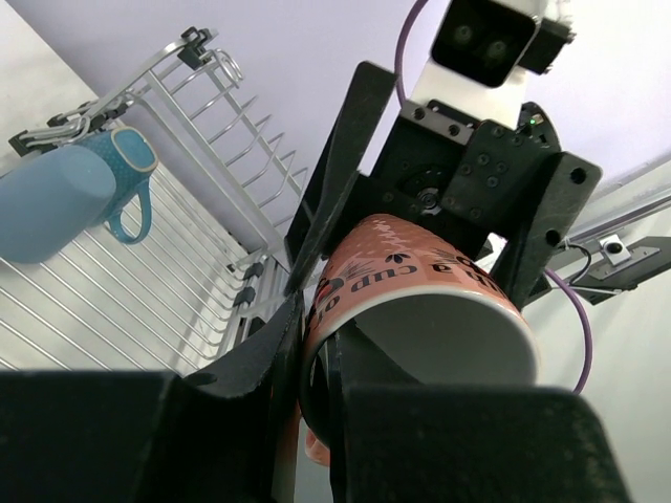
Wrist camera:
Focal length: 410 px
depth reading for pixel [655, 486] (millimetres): 1726
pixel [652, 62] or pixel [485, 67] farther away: pixel [652, 62]
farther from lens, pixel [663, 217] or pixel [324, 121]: pixel [663, 217]
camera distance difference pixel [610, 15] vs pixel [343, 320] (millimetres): 534
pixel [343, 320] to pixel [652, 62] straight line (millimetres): 861
